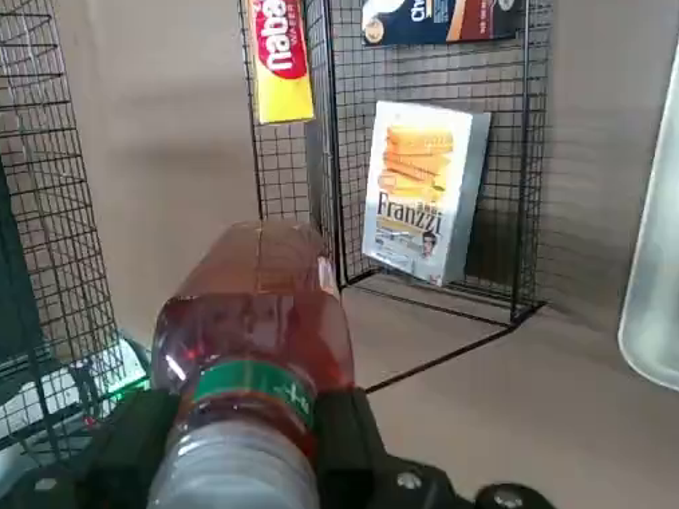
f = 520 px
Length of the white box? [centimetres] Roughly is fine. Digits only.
16
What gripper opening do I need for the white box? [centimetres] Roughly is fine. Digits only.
10
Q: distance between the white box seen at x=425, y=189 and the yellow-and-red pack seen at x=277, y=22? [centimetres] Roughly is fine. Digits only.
21
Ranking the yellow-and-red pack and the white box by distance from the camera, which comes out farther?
white box
